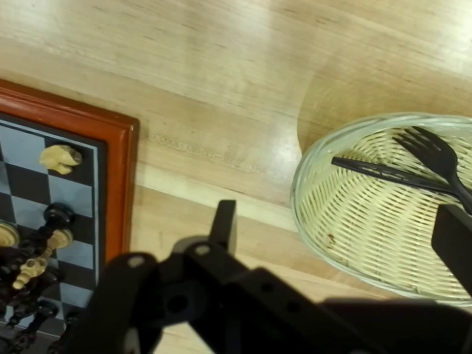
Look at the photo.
1.8 centimetres wide hole, the pale knight pass or not No
The black fork at column 440, row 157 is how far from the pale knight at column 60, row 159? (Unit: centimetres) Approx. 31.0 centimetres
In three-dimensional space, how far apart are the chessboard at column 120, row 197 and the basket at column 369, row 240? (Unit: centimetres) Approx. 23.1 centimetres
